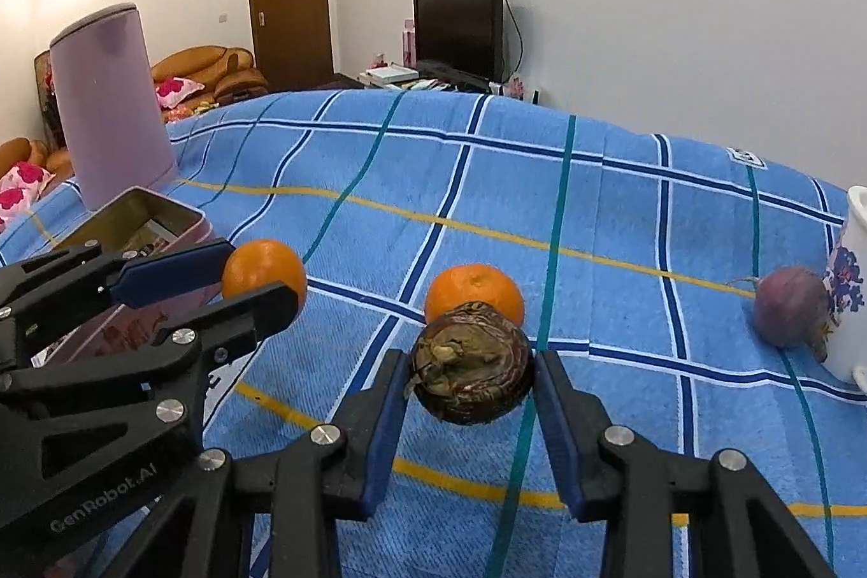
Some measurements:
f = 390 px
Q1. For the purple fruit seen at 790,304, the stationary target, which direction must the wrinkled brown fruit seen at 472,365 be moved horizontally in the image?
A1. Right

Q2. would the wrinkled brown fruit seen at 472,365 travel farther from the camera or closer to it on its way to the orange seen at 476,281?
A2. Farther

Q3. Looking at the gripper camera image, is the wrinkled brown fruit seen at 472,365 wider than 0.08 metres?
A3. No

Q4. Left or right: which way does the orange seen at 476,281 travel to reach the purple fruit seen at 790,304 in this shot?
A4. Right

